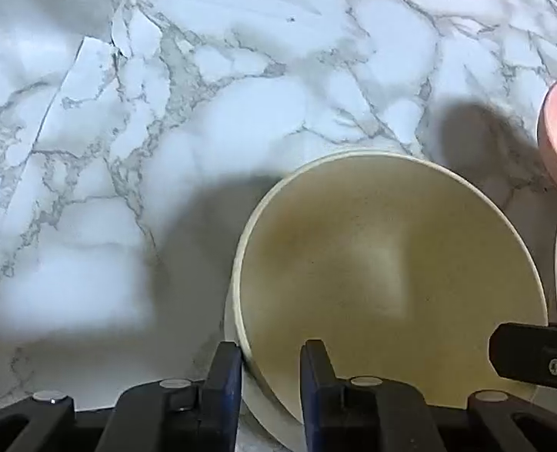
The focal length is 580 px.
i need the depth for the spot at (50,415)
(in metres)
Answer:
0.086 metres
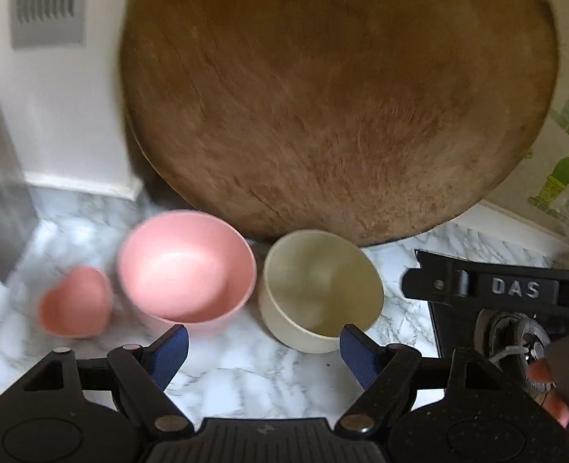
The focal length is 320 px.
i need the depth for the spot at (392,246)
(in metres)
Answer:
0.412 metres
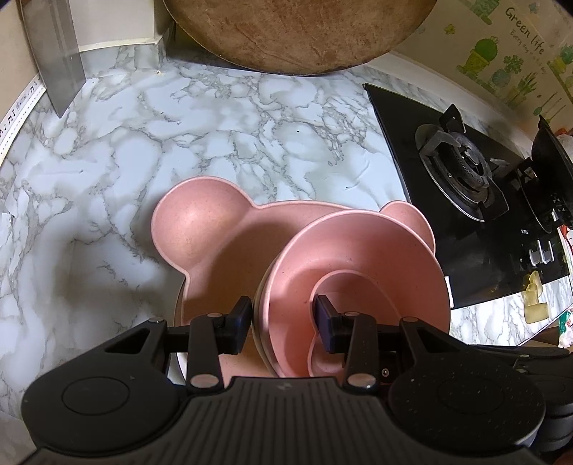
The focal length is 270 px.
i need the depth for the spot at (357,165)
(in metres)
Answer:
0.327 metres
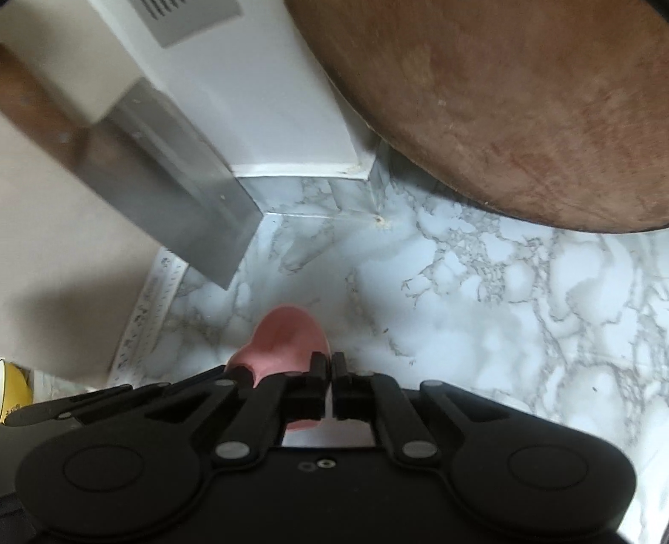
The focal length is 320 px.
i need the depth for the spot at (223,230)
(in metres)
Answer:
0.283 metres
